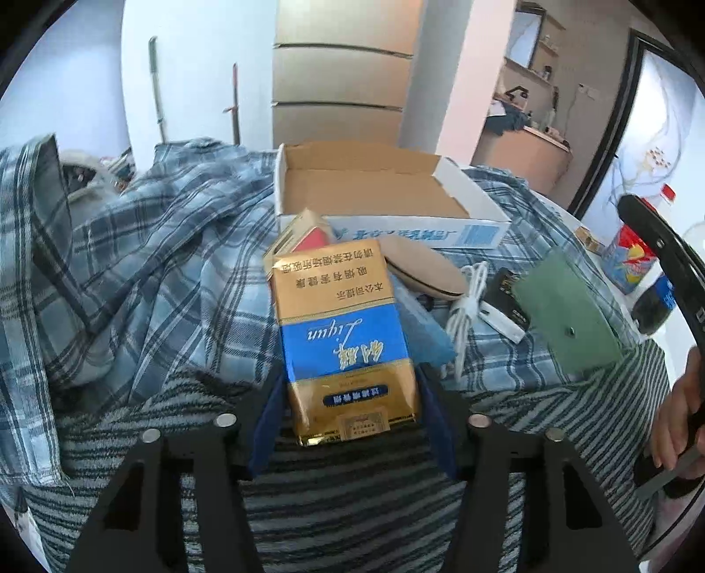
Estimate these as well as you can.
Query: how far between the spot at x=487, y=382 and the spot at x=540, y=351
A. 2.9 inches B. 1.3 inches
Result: A
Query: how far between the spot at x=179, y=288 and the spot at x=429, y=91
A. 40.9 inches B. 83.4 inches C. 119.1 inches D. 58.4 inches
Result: D
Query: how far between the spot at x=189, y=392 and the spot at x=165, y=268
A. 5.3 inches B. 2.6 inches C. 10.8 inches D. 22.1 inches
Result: A
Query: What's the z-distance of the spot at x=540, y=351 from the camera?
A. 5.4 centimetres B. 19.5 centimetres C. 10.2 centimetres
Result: B
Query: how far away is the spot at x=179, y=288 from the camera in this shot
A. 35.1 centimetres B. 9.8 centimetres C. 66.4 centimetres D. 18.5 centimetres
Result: D
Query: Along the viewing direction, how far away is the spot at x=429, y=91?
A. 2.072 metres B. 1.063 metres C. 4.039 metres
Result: B
